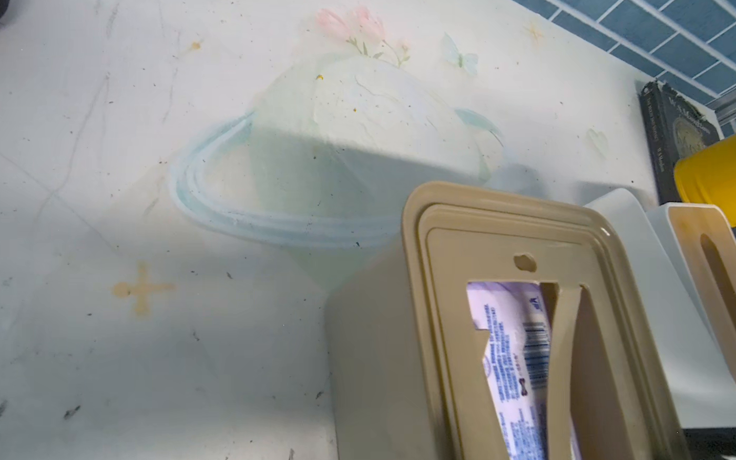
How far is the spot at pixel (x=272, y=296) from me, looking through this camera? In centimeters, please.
18.7 cm
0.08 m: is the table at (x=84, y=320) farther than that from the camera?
yes
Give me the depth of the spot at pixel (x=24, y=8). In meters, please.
0.187 m
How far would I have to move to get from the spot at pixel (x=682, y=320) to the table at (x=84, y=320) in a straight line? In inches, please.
14.8 in
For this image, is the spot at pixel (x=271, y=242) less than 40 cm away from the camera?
yes
